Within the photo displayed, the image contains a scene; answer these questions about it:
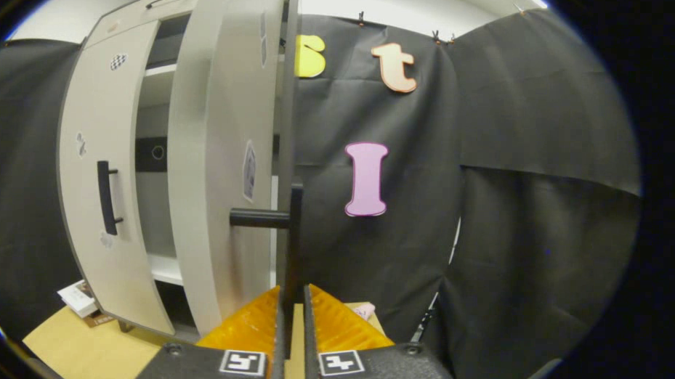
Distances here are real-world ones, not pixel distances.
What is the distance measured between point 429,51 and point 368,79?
1.446ft

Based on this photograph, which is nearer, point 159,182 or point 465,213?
point 159,182

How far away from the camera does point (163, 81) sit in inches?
12.31

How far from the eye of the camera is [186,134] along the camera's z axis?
70mm

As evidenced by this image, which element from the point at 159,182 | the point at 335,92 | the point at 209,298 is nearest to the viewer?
the point at 209,298

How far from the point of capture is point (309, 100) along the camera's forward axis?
82.9 centimetres

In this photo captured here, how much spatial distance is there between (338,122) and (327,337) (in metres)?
0.865

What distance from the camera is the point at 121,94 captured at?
0.243 metres

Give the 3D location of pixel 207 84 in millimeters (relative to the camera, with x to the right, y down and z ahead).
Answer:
(-45, -45, 68)

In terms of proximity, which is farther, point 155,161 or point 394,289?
point 394,289

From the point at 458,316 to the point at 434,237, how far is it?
48.4 centimetres

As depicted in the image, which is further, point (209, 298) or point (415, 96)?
point (415, 96)

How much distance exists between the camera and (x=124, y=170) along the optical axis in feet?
0.881

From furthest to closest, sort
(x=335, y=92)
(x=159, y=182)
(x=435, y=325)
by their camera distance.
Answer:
(x=435, y=325)
(x=335, y=92)
(x=159, y=182)

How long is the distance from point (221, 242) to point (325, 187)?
801 mm

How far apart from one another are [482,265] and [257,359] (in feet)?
3.491

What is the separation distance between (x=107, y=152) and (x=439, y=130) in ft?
3.712

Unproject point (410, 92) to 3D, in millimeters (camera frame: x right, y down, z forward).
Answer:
(338, -474, 906)

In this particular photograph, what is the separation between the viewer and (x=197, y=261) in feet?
0.260

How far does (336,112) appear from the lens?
856mm

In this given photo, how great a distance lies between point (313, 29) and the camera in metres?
0.789

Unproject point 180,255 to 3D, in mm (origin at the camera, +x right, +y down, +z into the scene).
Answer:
(-65, 32, 78)

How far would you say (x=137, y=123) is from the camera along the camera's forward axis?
1.605 ft
